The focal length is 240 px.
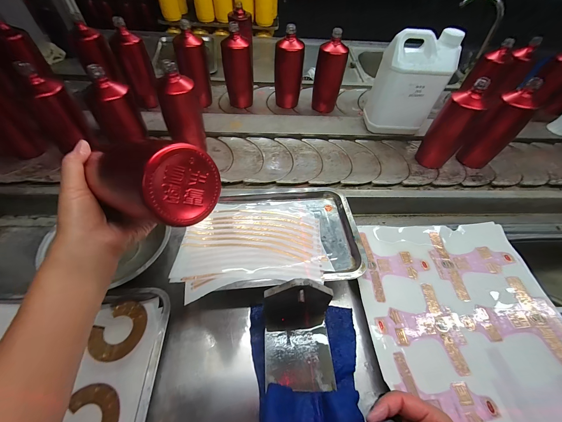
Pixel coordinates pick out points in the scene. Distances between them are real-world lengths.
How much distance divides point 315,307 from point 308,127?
0.49 m

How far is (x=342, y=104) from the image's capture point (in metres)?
0.81

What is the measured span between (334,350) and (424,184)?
441mm

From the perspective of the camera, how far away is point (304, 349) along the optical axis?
14.32 inches

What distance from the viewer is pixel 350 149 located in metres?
0.66

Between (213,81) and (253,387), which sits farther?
(213,81)

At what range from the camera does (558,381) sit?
35.6 centimetres

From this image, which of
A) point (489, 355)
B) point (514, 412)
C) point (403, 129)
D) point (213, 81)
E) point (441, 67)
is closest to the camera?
point (514, 412)

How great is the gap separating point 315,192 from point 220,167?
0.24 meters

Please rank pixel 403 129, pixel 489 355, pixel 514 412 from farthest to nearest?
pixel 403 129
pixel 489 355
pixel 514 412

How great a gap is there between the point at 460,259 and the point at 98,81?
76.7cm

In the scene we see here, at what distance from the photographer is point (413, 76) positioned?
558 millimetres

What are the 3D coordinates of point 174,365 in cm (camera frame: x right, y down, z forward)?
(-15.7, 22.8, 35.6)

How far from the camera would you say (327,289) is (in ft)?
1.09

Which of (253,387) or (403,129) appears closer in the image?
(253,387)

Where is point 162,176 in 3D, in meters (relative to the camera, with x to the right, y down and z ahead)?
(-0.096, -0.028, 0.195)

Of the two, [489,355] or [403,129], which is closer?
[489,355]

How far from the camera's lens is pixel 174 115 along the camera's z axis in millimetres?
526

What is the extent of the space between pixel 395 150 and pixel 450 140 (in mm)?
126

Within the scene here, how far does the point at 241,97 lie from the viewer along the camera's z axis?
2.427 ft

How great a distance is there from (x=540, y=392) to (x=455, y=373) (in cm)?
11.5

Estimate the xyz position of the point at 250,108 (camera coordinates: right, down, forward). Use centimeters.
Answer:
(-9.9, -32.8, 76.9)

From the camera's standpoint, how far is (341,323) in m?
0.40
